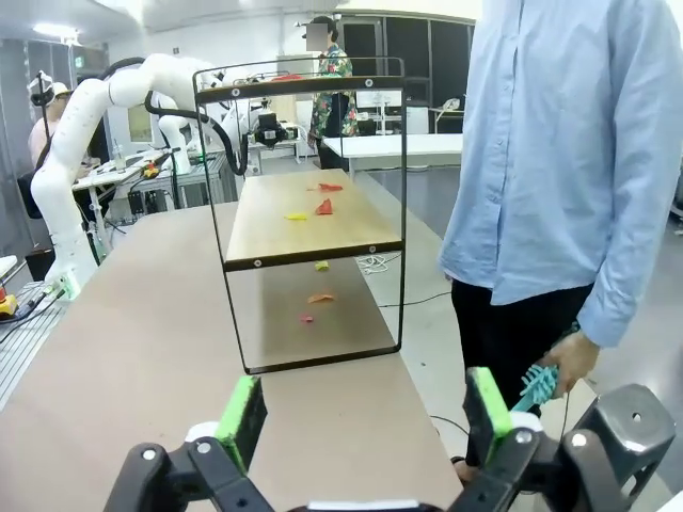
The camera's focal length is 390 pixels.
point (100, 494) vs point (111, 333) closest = Point (100, 494).
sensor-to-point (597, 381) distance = 1.29 metres.
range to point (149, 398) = 0.46 metres.
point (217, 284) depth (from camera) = 0.73 metres.
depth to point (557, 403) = 1.24 metres.
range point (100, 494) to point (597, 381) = 1.67 metres.
